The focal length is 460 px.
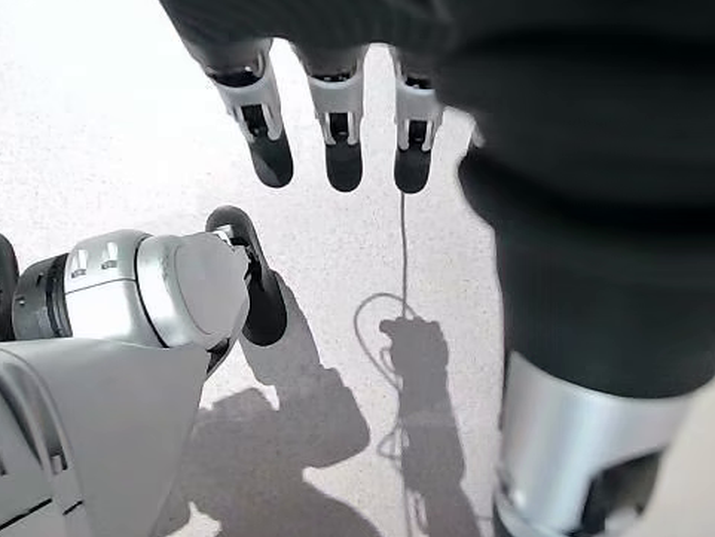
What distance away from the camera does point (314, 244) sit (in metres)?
0.651

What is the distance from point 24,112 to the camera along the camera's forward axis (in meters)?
0.591

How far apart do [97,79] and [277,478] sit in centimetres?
58.0

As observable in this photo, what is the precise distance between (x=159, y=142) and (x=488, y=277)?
1.592 ft

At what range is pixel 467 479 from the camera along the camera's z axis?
0.684 meters

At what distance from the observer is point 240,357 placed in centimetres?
65.1

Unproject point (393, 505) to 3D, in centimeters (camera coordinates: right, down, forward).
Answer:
(5.3, 36.5, 66.9)

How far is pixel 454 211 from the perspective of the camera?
2.201 feet

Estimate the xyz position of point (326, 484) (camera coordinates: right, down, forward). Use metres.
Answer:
(-0.049, 0.327, 0.660)

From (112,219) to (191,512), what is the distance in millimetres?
429

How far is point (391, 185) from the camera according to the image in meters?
0.659

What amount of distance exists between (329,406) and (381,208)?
30.0cm

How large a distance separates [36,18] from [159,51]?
0.457ft

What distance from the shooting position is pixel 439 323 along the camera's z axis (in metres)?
0.674

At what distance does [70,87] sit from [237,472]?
55.1 cm

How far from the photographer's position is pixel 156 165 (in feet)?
2.010

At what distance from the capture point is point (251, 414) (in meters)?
0.652

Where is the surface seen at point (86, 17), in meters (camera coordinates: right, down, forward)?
(-0.325, -0.297, 0.592)
